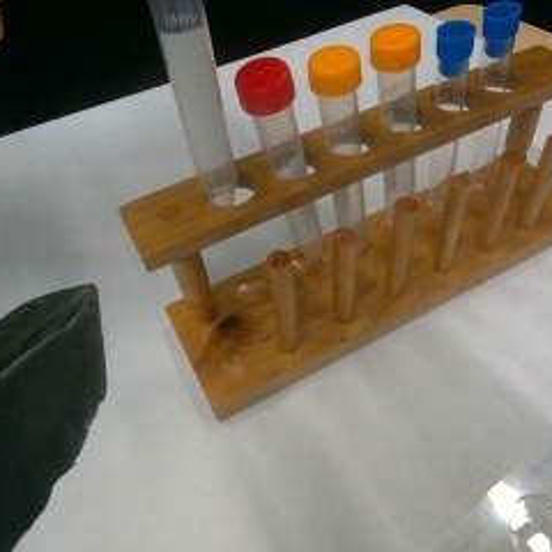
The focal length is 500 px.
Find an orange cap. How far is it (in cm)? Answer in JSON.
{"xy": [394, 40], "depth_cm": 20.0}
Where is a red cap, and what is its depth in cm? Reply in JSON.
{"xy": [265, 86], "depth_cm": 17.4}
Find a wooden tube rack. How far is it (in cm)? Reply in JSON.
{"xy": [249, 362], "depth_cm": 23.5}
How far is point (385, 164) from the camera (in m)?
0.220
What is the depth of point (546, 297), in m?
0.264
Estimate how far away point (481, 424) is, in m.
0.221
